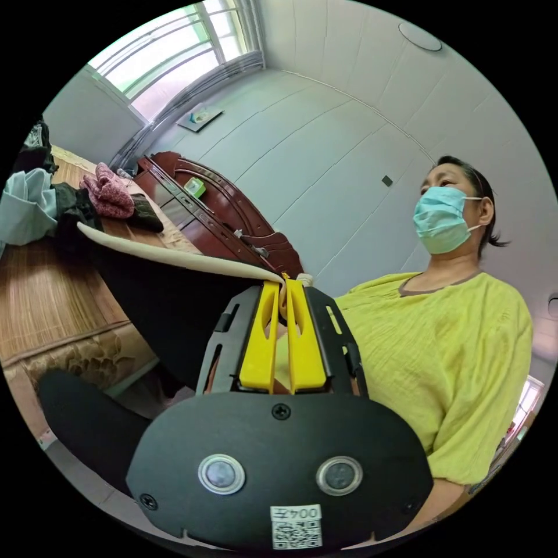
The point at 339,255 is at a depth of 1.43 meters.
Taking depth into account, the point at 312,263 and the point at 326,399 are 1.43 meters apart.
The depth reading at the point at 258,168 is 1.39 meters.
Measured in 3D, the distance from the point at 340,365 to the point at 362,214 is 1.68 meters.
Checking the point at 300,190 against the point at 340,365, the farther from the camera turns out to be the point at 300,190.
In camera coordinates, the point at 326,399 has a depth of 0.05 meters.
